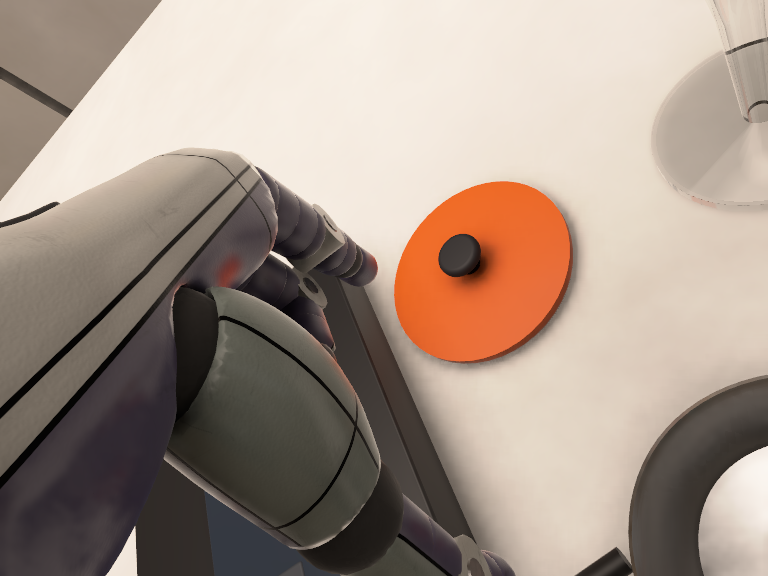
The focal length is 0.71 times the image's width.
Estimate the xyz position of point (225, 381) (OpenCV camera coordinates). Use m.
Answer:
(-0.023, 0.013, 0.079)

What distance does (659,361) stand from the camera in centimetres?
27.0

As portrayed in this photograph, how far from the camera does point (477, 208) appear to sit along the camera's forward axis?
36.3 centimetres

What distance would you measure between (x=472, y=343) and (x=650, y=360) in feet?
0.32

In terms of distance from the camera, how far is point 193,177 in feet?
0.34

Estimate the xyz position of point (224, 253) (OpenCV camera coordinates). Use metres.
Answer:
(-0.028, -0.006, 0.098)

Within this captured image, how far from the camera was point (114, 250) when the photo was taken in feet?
0.24

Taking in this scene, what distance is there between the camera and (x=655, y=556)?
205 mm

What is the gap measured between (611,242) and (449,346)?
11.0 centimetres

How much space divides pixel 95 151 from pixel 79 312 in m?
1.01

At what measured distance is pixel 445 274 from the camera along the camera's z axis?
14.06 inches

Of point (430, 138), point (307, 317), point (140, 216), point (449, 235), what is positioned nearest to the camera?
point (140, 216)

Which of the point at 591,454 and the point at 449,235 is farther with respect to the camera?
the point at 449,235

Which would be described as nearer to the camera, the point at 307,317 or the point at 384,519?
the point at 384,519

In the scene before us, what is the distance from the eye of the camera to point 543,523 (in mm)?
274

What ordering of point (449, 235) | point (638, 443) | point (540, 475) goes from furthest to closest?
point (449, 235), point (540, 475), point (638, 443)

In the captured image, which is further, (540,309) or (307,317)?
(540,309)

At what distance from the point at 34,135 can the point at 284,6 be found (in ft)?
6.18

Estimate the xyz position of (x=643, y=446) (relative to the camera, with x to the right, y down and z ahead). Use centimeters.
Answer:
(12.2, 7.5, 26.0)

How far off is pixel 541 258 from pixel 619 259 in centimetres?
4.2

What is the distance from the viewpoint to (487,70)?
0.42m

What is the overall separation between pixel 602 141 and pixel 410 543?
0.30 meters

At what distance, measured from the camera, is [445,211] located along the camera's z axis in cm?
38.1
